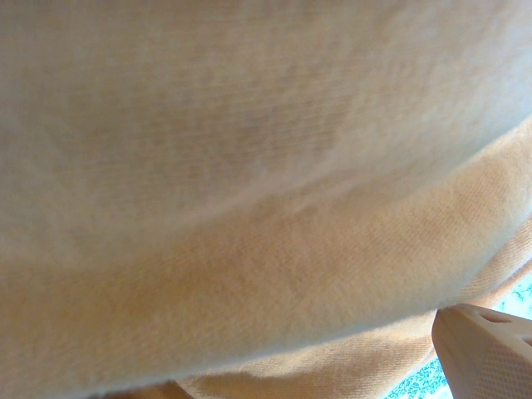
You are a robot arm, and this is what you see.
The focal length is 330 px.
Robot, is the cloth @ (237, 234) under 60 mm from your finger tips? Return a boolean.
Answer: true
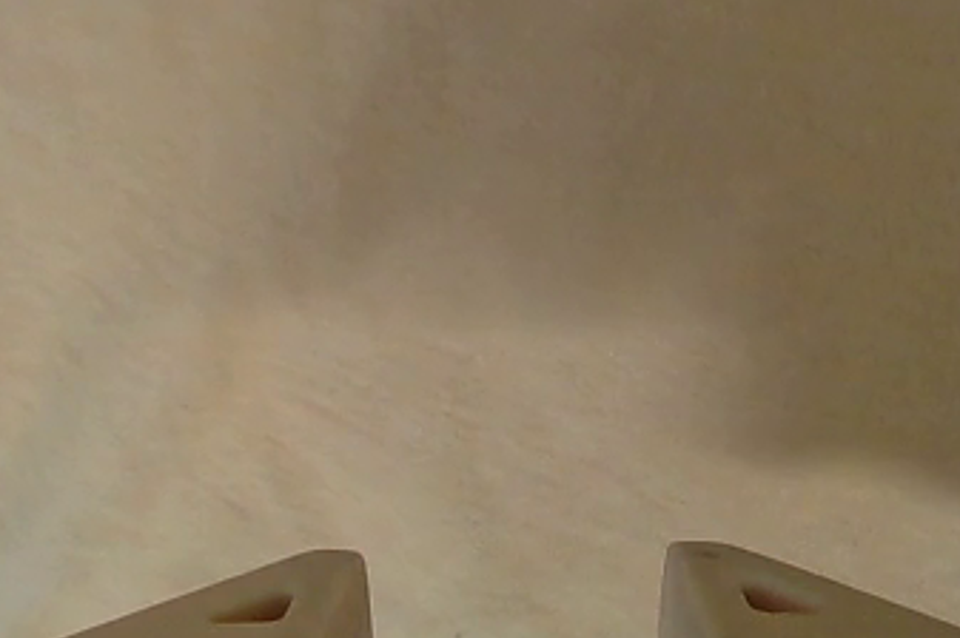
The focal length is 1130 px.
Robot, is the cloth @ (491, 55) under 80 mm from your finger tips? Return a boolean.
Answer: true
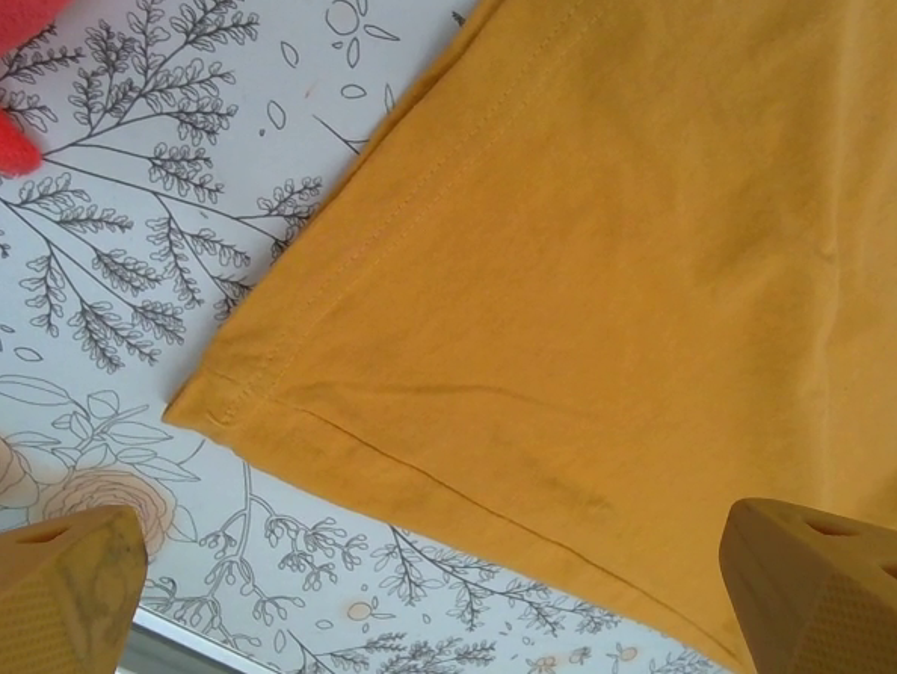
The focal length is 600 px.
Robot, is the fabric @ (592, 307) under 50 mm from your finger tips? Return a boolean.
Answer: false
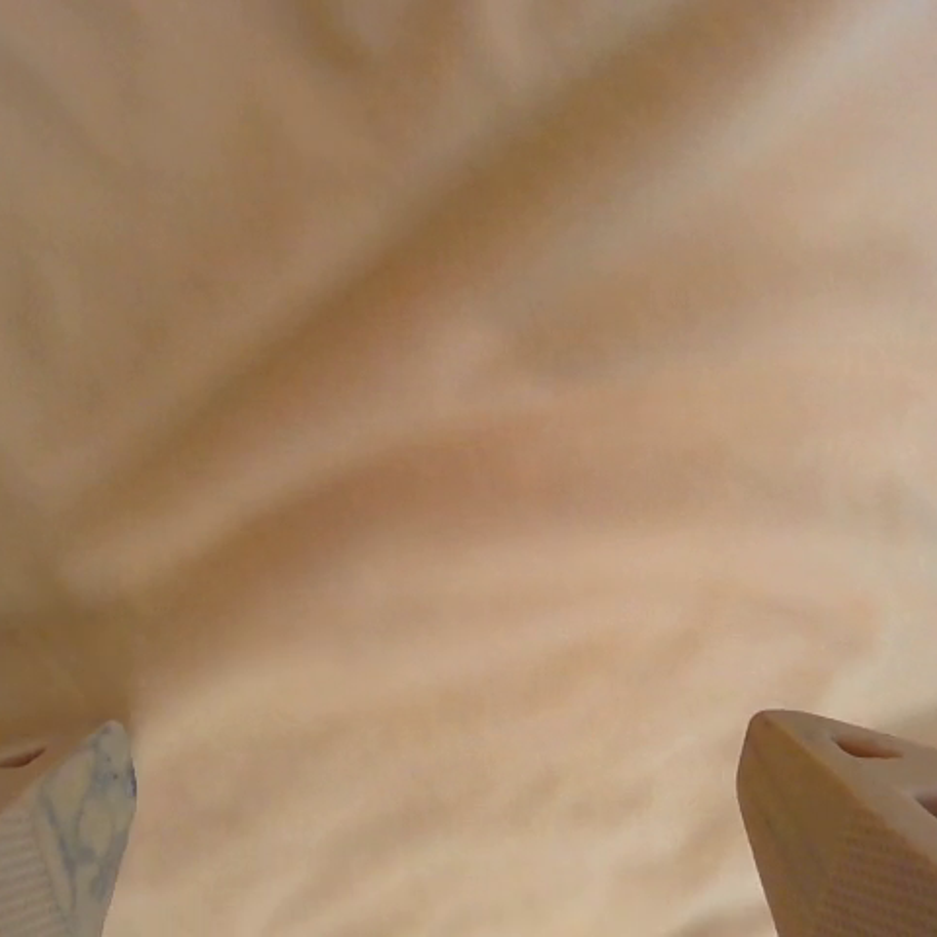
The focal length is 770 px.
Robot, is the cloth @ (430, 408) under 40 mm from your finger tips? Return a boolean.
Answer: false
